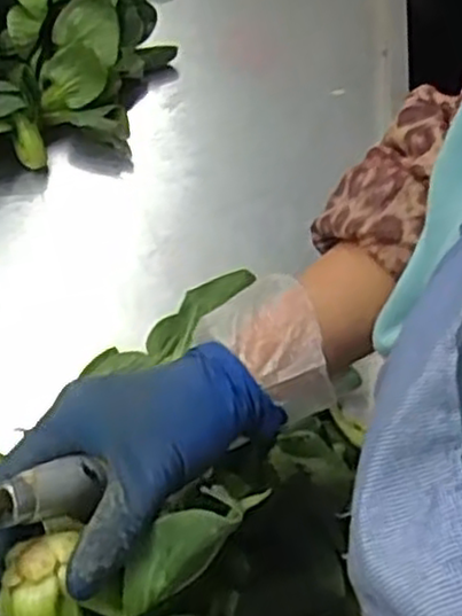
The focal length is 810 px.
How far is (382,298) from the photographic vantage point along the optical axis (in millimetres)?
410

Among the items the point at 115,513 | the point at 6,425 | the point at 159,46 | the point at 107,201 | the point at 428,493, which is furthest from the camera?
the point at 159,46

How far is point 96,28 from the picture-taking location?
0.673 meters

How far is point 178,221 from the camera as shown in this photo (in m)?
0.654

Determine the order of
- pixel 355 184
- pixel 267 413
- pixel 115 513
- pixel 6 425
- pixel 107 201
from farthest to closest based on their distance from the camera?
pixel 107 201 > pixel 6 425 > pixel 355 184 > pixel 267 413 > pixel 115 513

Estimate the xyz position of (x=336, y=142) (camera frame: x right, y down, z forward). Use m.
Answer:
(0.094, -0.146, 0.708)

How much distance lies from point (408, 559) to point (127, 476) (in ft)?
0.404

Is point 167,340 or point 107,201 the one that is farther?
point 107,201

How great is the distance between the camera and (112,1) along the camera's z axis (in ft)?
2.265

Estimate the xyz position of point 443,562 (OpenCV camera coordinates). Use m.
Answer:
(0.064, 0.076, 0.260)

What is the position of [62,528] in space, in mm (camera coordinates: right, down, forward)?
(-70, 90, 346)

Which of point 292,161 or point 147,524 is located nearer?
point 147,524

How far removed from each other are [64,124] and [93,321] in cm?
19.1

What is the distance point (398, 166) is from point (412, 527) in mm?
210

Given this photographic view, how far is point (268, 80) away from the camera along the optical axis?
29.76 inches

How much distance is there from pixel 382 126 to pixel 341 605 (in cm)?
41.3

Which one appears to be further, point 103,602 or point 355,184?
point 355,184

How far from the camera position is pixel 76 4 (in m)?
0.677

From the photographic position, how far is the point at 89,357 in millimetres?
578

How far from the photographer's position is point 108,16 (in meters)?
0.682

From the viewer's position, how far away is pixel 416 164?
1.357ft

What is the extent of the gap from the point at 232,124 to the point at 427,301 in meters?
0.425

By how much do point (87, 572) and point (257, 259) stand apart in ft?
1.126
